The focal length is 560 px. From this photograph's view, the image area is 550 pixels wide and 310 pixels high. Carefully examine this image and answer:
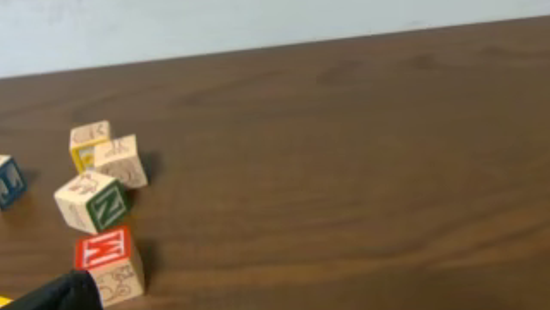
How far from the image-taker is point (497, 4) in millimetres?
565

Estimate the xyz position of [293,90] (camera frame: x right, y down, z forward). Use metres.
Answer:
(0.018, -0.061, 0.524)

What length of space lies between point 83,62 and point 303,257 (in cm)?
39.1

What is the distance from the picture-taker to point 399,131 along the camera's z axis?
438 millimetres

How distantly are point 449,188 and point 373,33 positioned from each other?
266mm

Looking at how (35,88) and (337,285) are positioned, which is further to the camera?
(35,88)

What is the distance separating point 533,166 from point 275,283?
0.644 ft

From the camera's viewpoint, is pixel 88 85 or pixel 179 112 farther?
pixel 88 85

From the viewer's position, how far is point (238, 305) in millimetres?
327

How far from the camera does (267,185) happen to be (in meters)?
0.412

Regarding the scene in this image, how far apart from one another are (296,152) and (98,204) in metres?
0.144

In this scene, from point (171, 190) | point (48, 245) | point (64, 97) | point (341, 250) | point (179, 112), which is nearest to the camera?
point (341, 250)

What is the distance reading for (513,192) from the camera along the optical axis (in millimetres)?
357

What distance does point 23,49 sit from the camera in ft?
2.049

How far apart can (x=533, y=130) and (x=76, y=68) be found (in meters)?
0.473

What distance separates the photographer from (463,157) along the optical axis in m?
0.396

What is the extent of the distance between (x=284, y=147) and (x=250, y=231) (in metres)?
0.094

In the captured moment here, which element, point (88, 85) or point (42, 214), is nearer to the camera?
point (42, 214)

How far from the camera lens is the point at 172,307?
336 millimetres

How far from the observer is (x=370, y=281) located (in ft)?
1.054

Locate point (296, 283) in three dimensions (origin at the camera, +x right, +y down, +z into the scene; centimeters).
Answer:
(1.4, 7.4, 33.1)

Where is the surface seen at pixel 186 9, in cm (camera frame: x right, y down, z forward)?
(-8.9, -15.0, 58.4)

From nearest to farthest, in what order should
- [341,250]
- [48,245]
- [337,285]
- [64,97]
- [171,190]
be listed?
1. [337,285]
2. [341,250]
3. [48,245]
4. [171,190]
5. [64,97]
